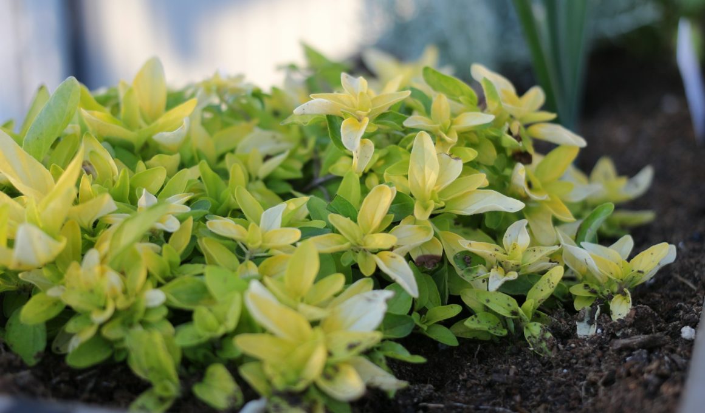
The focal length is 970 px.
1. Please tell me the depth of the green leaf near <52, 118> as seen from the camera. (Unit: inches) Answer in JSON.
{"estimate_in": 9.2}
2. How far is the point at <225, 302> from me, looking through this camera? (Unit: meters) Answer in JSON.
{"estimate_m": 0.206}
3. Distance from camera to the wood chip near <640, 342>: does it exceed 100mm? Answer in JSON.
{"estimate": true}
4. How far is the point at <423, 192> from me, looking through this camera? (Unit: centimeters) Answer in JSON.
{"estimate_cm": 22.8}
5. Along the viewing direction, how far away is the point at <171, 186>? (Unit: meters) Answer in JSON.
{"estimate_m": 0.233}
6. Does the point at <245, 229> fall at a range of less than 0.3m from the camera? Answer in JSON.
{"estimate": true}
